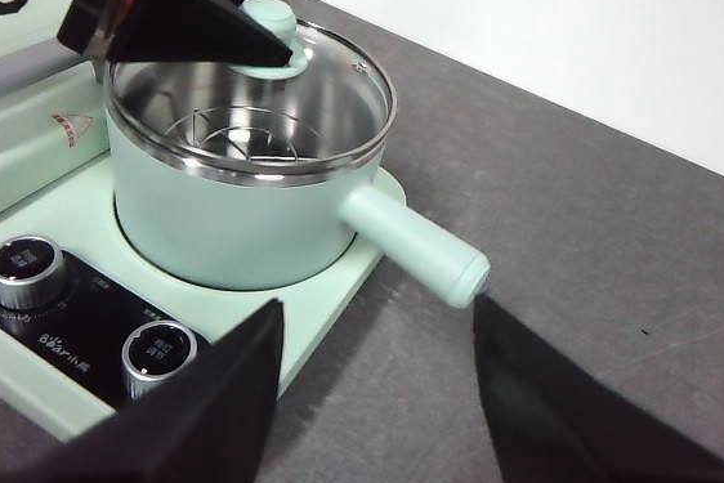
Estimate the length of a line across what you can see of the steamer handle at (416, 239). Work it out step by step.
Real span ≈ 2.9 cm
Edges: (398, 263), (431, 221)
Span in the image = sqrt((431 - 398)^2 + (263 - 221)^2) = 53 px
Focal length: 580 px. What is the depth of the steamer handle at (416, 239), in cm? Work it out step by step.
Distance = focal length * real span / span in the image = 580 * 2.9 / 53 = 31.7 cm
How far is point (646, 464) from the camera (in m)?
0.07
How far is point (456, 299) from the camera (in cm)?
28.9
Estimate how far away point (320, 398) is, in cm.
34.9
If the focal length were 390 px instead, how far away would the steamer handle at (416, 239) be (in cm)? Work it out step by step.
Distance = focal length * real span / span in the image = 390 * 2.9 / 53 = 21.3 cm
